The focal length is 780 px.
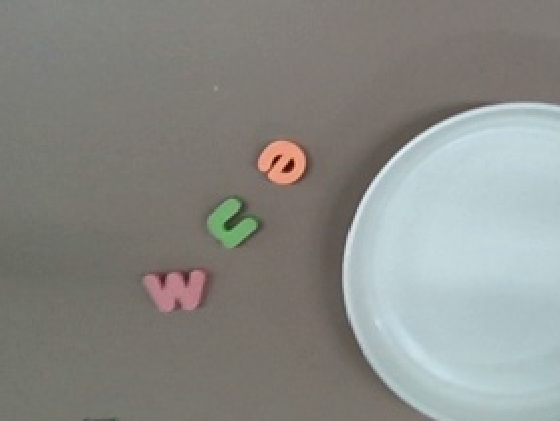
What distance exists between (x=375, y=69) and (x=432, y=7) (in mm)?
47

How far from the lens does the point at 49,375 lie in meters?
0.51

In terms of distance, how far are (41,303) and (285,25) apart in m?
0.22

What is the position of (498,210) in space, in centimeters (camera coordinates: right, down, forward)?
(12.6, 0.0, 43.9)

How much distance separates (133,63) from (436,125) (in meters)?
0.17

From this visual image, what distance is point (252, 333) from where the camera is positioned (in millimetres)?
486

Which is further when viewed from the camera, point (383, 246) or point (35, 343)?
point (35, 343)

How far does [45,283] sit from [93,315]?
3.4 centimetres

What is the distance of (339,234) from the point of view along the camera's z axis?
46.3cm

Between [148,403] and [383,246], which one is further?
[148,403]

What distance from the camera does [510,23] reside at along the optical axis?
1.372 ft

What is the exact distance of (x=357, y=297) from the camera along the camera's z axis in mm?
450

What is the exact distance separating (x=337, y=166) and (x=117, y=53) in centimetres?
13.9

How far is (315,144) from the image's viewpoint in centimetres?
45.1

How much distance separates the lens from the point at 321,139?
0.45 meters

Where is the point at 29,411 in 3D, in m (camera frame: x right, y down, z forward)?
(-0.152, 0.123, 0.519)

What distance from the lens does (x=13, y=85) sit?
46.7 cm

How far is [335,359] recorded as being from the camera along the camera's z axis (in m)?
0.48

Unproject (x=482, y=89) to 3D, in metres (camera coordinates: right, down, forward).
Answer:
(0.115, -0.069, 0.430)

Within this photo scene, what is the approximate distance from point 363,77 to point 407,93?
1.05 inches

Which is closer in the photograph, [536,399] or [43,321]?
[536,399]
